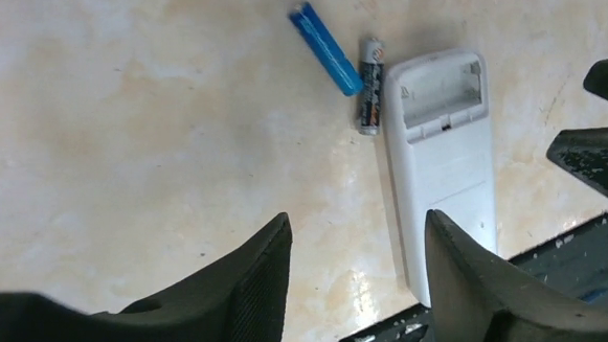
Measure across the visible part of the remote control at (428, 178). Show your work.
Actual span ≈ 5.4 cm
Endpoints: (392, 182), (493, 173)
Apparent span = √((493 − 392)² + (182 − 173)²) = 101 px
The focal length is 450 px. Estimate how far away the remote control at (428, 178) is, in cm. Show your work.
Distance from the camera = focal length × actual span / apparent span = 450 × 5.4 / 101 = 24.1 cm
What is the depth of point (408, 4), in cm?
20.7
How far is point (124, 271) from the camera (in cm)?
18.2
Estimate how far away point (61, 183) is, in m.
0.162
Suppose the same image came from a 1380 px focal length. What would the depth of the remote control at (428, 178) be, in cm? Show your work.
Distance from the camera = focal length × actual span / apparent span = 1380 × 5.4 / 101 = 73.8 cm
